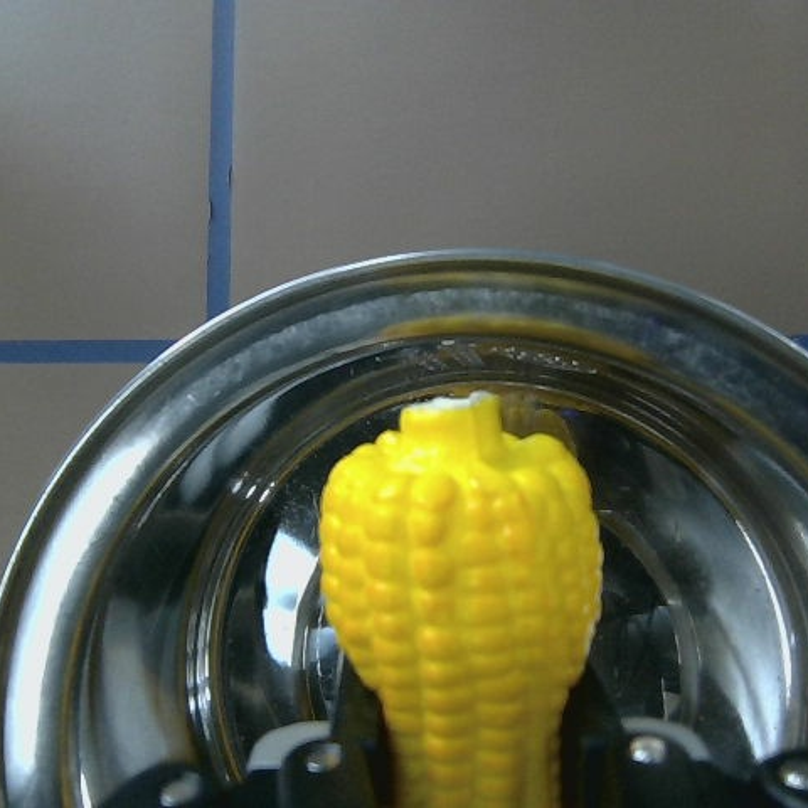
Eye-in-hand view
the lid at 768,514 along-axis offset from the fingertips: 3.7 cm.
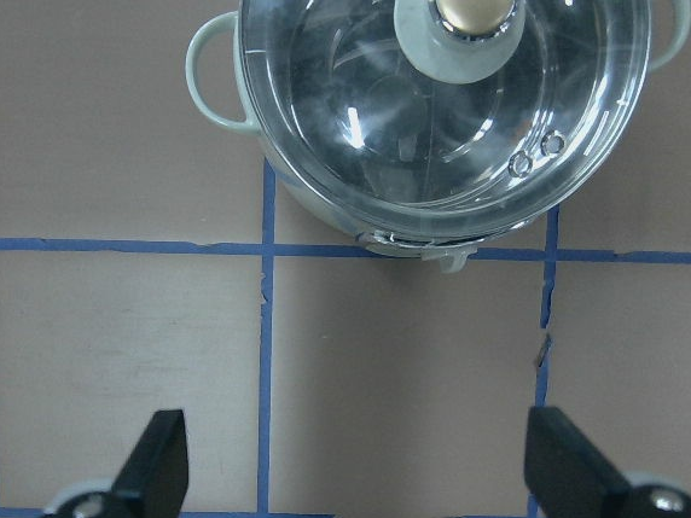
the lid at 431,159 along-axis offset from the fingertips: 24.9 cm.
